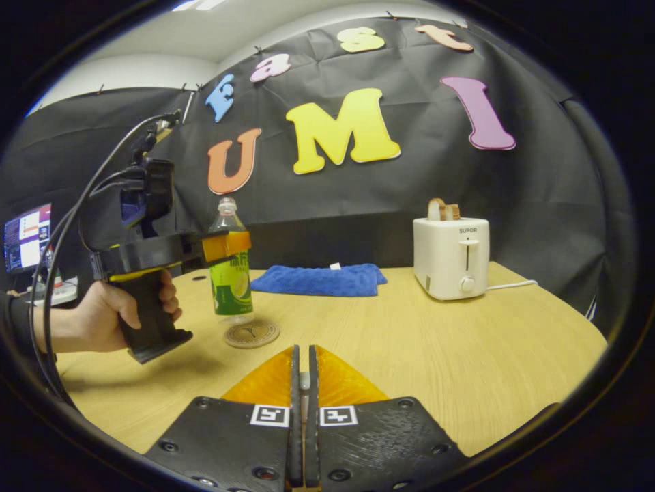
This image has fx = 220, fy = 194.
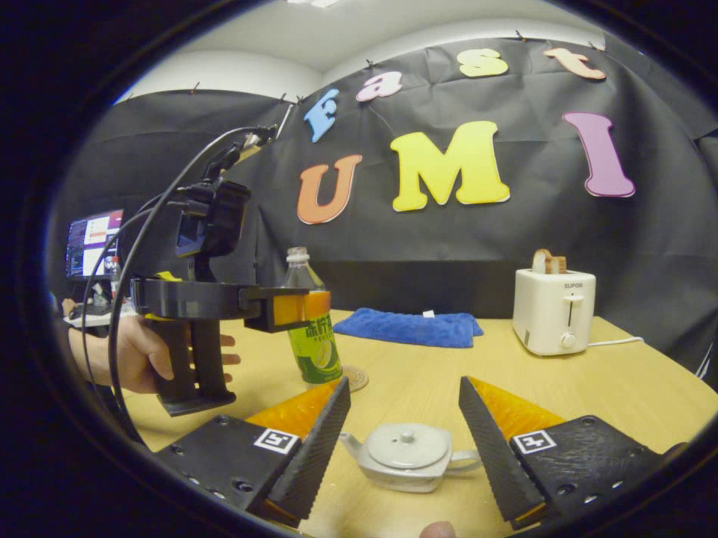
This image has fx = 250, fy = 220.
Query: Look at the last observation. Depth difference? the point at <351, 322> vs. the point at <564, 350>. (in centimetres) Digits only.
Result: 34.3
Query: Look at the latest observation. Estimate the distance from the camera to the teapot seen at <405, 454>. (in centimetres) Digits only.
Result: 10.7
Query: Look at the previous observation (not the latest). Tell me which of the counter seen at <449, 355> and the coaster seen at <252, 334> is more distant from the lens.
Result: coaster
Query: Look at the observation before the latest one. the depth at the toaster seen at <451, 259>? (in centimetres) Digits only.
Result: 34.4
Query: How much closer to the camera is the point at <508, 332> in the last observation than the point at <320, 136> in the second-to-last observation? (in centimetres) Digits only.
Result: 18.5
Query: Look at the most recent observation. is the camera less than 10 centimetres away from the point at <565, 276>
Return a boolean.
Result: false
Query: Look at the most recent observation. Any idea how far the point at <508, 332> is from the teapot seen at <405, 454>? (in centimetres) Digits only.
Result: 48.0
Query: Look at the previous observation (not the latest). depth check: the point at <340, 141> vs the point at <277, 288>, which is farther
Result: point at <340, 141>
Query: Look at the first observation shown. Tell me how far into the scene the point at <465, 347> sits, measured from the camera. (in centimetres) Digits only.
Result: 21.0
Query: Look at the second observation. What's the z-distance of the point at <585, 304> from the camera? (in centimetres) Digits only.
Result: 25.8
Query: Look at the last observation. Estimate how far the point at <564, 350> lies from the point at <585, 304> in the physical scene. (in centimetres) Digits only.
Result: 9.9
